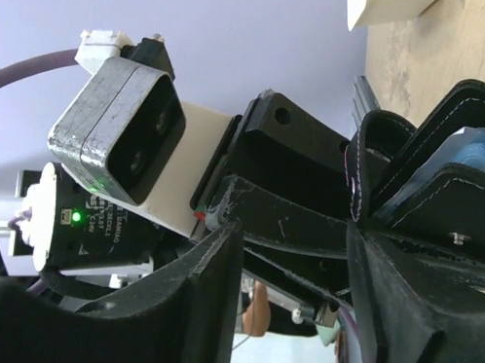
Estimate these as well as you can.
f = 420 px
Input: What's the straight-line gap from fingertip to the black card holder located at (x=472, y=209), in centimeters?
Output: Distance from the fingertips to the black card holder: 5.8 centimetres.
